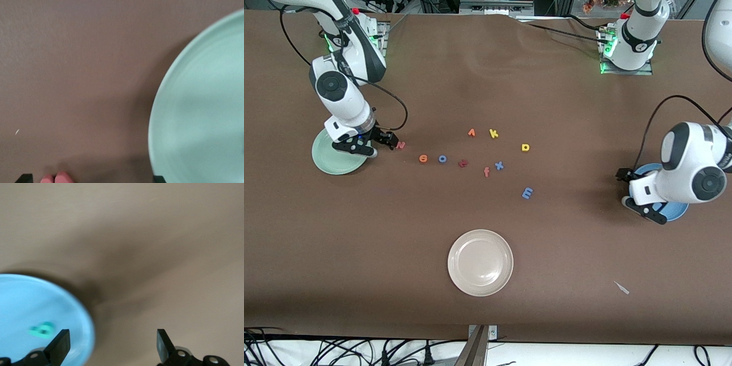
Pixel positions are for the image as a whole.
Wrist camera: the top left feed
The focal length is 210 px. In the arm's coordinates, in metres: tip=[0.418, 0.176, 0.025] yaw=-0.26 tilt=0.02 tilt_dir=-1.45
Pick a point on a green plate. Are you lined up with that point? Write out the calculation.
Green plate: pixel (203, 82)
Going straight down, the gripper lands at: (96, 163)
Gap right in the image ≈ 0.095 m
Gap up in the image ≈ 0.075 m
Image right, in the arm's axes = (cos(yaw), sin(yaw)) = (cos(-0.26), sin(-0.26)) = (0.966, -0.257)
Image up, in the arm's axes = (-sin(yaw), cos(yaw)) = (0.257, 0.966)
Move = gap right × image right + gap up × image up = 0.095 × (0.966, -0.257) + 0.075 × (0.257, 0.966) = (0.111, 0.048) m
New position = tip + move = (0.418, 0.176) + (0.111, 0.048) = (0.529, 0.224) m
Distance to move = √(0.111² + 0.048²) = 0.121 m
Lined up (within 0.02 m)? 0.121 ≥ 0.02, so no
